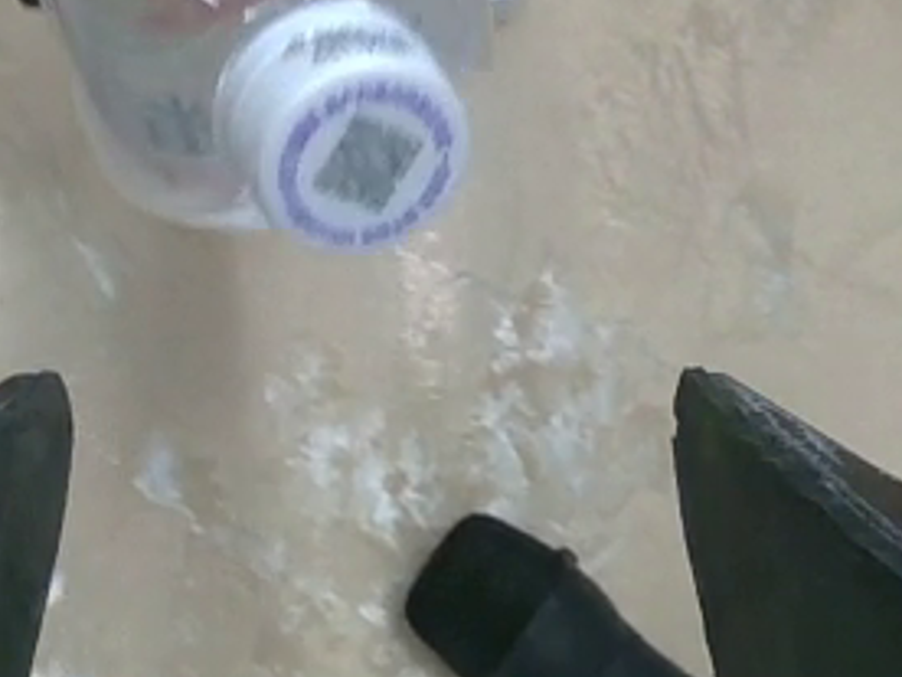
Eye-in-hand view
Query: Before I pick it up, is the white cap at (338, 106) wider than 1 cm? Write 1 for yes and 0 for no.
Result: 1
